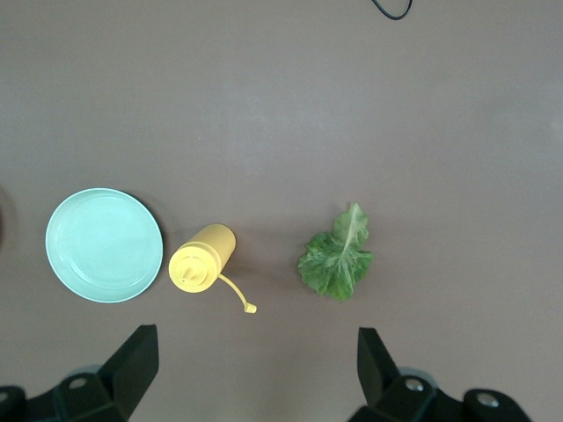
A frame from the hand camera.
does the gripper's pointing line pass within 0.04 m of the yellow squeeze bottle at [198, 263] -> no
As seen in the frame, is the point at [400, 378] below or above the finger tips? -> below
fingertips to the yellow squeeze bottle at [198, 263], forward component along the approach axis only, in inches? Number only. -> 9.7
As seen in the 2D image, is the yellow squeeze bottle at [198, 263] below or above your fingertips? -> above
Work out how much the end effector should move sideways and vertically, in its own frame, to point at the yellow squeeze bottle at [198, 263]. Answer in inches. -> left: 3.5 and down: 1.2
